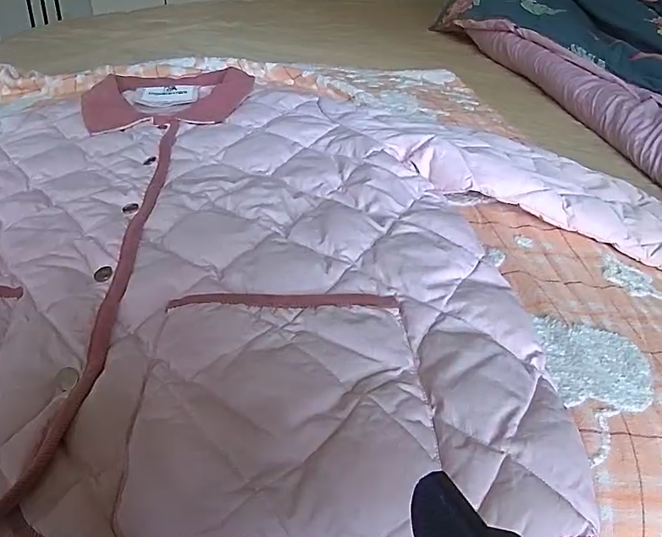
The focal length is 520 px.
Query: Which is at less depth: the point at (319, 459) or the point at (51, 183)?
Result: It looks like the point at (319, 459) is nearer.
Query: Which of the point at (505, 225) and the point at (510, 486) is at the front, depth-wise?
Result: The point at (510, 486) is closest.
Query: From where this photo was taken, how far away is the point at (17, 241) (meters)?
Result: Approximately 0.360 metres.
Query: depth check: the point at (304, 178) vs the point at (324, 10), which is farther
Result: the point at (324, 10)
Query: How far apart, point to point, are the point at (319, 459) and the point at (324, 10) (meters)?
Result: About 1.599 metres.
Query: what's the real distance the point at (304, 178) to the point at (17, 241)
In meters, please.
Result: Best guess: 0.253 metres.
